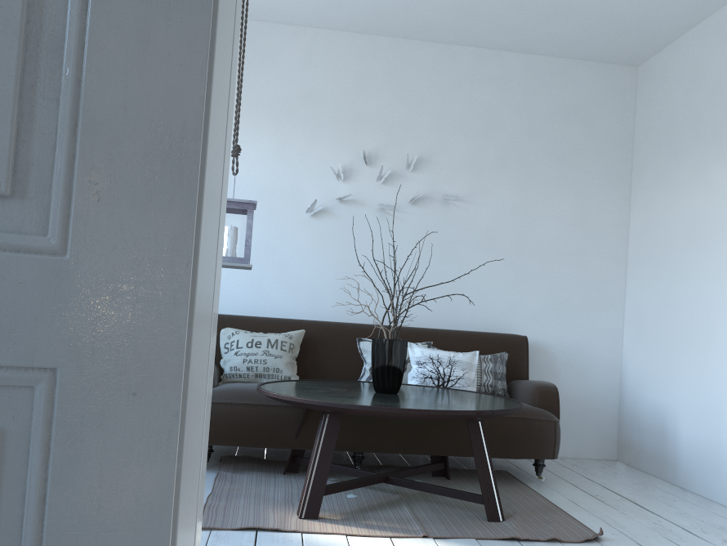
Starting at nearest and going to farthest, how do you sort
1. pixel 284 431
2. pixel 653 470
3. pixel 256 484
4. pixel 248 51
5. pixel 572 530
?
pixel 572 530
pixel 256 484
pixel 284 431
pixel 653 470
pixel 248 51

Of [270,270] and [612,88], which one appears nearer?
[270,270]

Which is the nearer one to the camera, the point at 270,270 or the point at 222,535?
the point at 222,535

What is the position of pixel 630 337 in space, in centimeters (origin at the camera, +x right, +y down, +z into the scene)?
(185, 45, 498)

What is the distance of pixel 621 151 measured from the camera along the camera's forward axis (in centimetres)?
516

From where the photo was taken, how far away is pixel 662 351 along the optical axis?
14.9 feet

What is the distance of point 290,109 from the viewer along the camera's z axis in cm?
491

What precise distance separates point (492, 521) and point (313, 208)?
247 centimetres

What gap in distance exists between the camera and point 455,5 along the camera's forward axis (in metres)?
4.47

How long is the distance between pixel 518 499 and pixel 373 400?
101 cm

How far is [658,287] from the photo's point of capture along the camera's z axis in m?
4.66

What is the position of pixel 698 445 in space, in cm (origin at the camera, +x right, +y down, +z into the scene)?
(191, 98, 406)

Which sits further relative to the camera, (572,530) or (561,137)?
(561,137)

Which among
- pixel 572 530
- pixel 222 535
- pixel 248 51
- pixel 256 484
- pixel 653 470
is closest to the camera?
pixel 222 535

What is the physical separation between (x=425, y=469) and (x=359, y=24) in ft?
9.54

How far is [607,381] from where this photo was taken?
504 cm

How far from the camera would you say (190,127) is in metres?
0.78

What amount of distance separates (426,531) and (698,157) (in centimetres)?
285

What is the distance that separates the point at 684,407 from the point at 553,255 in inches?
53.4

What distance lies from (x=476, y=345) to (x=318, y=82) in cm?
206

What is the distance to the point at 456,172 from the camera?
197 inches

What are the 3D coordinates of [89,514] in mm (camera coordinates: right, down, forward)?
(-278, 245, 733)

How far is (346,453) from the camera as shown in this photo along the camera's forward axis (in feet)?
15.2
